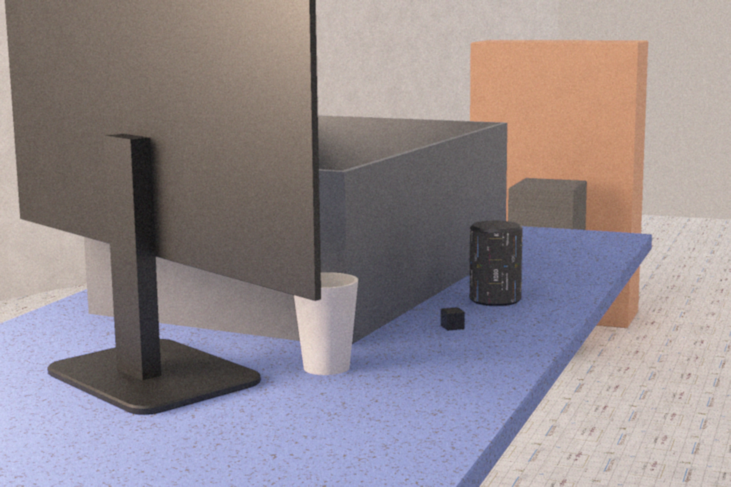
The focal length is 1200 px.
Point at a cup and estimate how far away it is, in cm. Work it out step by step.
Location: (328, 325)
Endpoints: (317, 373), (327, 273)
Size in pixels = √((327 − 317)² + (373 − 273)²) = 100 px
Actual size ≈ 12.2 cm
Distance = focal length × actual size / size in pixels = 1200 × 12.2 / 100 = 146.4 cm
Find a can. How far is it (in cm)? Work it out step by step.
Location: (496, 262)
Endpoints: (495, 221), (495, 306)
Size in pixels = 306 − 221 = 85 px
Actual size ≈ 11.9 cm
Distance = focal length × actual size / size in pixels = 1200 × 11.9 / 85 = 168.0 cm
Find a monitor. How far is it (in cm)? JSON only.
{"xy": [170, 164], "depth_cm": 127.8}
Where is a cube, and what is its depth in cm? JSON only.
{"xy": [452, 319], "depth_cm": 155.2}
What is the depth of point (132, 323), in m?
1.334
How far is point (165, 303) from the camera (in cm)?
159.6
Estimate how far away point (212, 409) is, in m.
1.271
